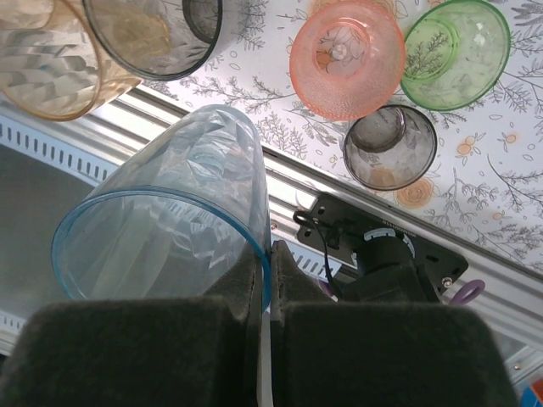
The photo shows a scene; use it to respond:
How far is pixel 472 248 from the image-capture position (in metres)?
0.392

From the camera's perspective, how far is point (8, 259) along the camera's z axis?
50.6 cm

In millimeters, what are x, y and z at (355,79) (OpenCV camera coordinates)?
(74, -112, 302)

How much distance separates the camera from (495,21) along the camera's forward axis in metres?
0.223

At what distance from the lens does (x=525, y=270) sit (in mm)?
396

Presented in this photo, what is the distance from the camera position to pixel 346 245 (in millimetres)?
404

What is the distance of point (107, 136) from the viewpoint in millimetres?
384

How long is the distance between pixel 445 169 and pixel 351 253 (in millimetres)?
142

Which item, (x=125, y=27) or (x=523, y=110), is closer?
(x=125, y=27)

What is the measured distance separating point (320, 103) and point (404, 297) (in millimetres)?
170

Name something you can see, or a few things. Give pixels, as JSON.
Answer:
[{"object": "salmon glass", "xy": [346, 55]}, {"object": "green glass", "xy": [456, 52]}]

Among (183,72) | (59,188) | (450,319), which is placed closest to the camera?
(450,319)

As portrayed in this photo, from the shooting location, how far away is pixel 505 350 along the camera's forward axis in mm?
462

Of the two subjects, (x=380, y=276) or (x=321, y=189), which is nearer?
(x=380, y=276)

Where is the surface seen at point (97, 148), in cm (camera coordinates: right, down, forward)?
(-20.9, -6.3, 39.3)

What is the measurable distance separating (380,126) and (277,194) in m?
0.135

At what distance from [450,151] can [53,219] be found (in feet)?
1.650

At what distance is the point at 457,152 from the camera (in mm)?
340
